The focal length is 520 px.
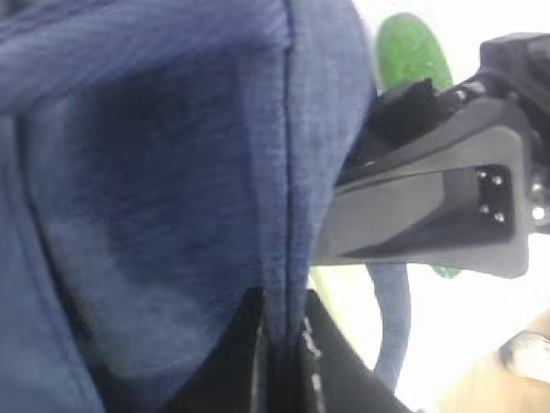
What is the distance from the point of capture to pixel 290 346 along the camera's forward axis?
9.7 centimetres

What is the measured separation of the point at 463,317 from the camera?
1.361 feet

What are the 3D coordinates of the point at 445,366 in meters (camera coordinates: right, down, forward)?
(0.132, 0.123, 0.410)

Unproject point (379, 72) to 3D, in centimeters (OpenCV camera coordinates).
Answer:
(7.4, -9.4, 36.5)

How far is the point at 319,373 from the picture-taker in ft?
0.273

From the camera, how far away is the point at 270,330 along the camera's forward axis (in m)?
0.099

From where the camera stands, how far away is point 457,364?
0.413 meters

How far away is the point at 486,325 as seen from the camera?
1.392ft

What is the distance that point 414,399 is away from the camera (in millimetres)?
399

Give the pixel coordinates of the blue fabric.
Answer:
(143, 164)

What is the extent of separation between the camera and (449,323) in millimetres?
410
